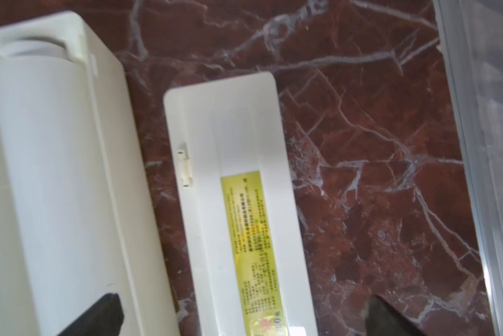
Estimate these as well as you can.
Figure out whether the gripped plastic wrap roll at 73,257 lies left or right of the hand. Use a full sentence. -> With the gripper as reference, the gripped plastic wrap roll at 73,257 sits to the left.
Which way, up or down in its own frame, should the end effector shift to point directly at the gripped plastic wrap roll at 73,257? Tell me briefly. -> Move down.
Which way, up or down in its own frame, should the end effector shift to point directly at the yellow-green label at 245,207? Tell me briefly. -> You'd move down.
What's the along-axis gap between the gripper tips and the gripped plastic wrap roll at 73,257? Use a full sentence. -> Measured along the approach axis, the fingertips are short of the gripped plastic wrap roll at 73,257 by 4.6 centimetres.
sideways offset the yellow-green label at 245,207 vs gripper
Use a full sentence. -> Compared with the fingertips, the yellow-green label sits off to the side by 0.4 centimetres right.
